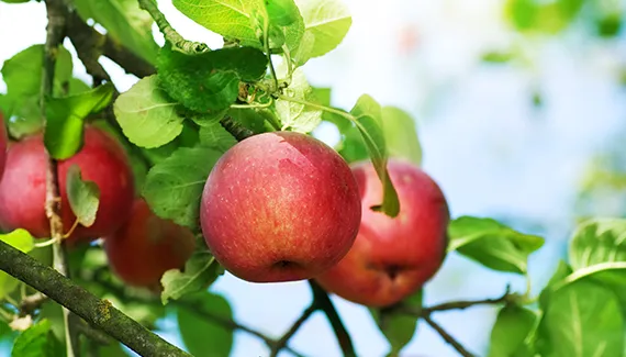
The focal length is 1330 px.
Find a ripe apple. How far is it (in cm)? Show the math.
Position in the image: (280, 208)
Endpoints: (202, 227), (357, 189)
Span in pixels = √((357 - 202)² + (227 - 189)²) = 160 px
Actual span ≈ 7.5 cm
Distance = focal length · actual span / span in pixels = 1330 · 7.5 / 160 = 62.3 cm
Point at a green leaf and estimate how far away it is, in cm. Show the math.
Position in the image: (376, 149)
Endpoints: (362, 96), (393, 216)
Span in pixels = √((393 - 362)² + (216 - 96)²) = 124 px
Actual span ≈ 6.1 cm
Distance = focal length · actual span / span in pixels = 1330 · 6.1 / 124 = 65.4 cm
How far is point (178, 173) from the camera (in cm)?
67.6
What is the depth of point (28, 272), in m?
0.578
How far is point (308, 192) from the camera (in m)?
0.621
